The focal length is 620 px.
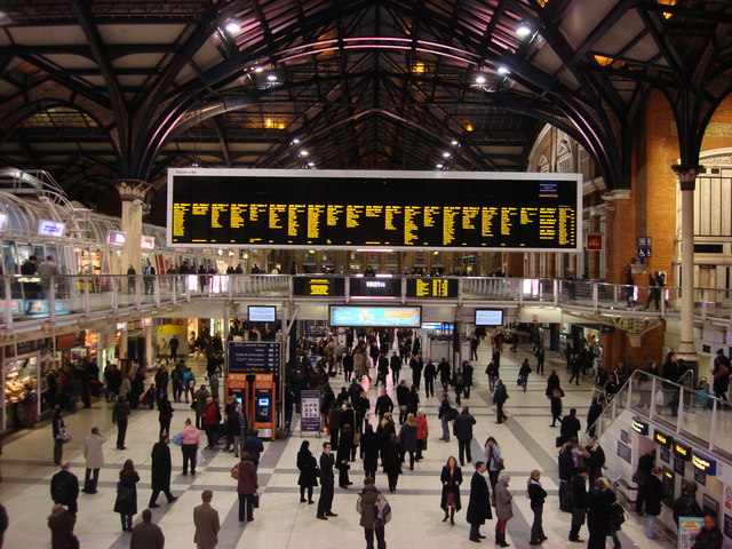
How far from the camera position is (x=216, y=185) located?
18266 millimetres

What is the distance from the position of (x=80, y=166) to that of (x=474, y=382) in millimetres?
32611

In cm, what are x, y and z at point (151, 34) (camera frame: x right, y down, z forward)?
(-740, -827, 2123)

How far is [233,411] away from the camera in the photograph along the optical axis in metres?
14.5

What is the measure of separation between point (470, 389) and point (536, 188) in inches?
349

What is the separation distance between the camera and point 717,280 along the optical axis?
2345 cm

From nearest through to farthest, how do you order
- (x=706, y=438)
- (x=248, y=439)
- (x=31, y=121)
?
(x=706, y=438), (x=248, y=439), (x=31, y=121)

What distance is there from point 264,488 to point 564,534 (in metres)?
5.71

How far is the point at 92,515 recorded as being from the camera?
10.7m

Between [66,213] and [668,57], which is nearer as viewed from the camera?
[668,57]

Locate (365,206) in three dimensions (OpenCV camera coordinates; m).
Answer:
(-0.02, -2.02, 18.30)

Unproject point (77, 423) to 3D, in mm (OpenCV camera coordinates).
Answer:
(-8220, 4248, 17516)

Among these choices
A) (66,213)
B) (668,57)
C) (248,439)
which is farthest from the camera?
(66,213)

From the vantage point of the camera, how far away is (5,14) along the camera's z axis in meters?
18.2

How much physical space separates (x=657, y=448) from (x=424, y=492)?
4.49 m

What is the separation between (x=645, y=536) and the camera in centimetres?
1040

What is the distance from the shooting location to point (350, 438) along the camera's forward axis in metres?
12.7

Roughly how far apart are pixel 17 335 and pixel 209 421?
5.11 metres

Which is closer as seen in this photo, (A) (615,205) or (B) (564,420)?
(B) (564,420)

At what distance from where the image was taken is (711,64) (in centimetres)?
1702

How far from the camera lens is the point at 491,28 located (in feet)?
74.8

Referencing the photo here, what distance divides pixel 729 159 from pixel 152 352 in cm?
2503

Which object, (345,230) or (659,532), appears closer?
(659,532)
